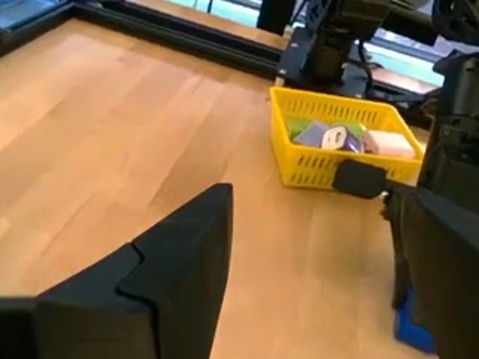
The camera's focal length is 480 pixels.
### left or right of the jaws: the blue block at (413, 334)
right

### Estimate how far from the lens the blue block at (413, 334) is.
356 mm

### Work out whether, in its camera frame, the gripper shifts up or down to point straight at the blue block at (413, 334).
down

